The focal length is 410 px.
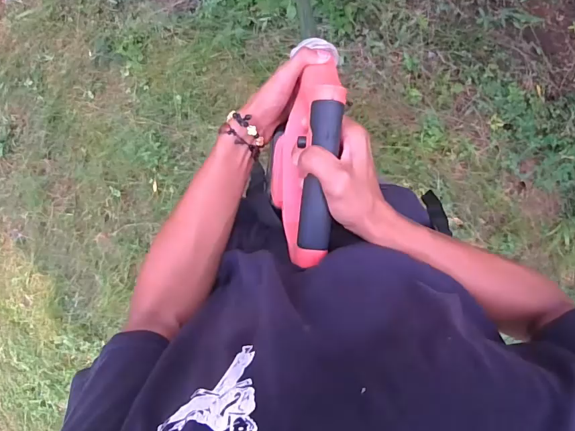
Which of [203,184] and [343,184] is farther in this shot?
[203,184]

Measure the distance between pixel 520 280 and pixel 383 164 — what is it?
0.987 meters

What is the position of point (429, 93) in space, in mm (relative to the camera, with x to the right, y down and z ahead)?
(457, -389, 1237)

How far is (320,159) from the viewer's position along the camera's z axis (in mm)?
331

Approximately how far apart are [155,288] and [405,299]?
0.227 m

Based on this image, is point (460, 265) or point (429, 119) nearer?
point (460, 265)

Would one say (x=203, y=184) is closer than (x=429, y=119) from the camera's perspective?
Yes

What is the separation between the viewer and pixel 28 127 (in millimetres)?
1400

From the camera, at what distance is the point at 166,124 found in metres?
1.302

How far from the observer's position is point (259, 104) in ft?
1.387

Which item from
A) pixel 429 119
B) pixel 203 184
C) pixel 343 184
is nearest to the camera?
pixel 343 184

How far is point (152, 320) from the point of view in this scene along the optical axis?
1.183 ft

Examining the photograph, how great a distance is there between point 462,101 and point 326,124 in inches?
42.25

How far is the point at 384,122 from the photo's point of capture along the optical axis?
1263mm

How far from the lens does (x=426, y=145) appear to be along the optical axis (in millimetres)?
1267

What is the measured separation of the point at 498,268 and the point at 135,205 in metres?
1.267

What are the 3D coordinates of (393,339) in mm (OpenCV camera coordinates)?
(64, 80, 248)

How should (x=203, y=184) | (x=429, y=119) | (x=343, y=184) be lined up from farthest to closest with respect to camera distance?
(x=429, y=119) > (x=203, y=184) > (x=343, y=184)

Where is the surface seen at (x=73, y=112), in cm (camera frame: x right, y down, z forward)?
(-80.7, -34.0, 135.2)

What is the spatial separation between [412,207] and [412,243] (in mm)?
214

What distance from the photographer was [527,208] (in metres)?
1.270

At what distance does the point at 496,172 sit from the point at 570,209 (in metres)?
0.333

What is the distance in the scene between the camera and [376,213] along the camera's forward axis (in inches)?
14.31
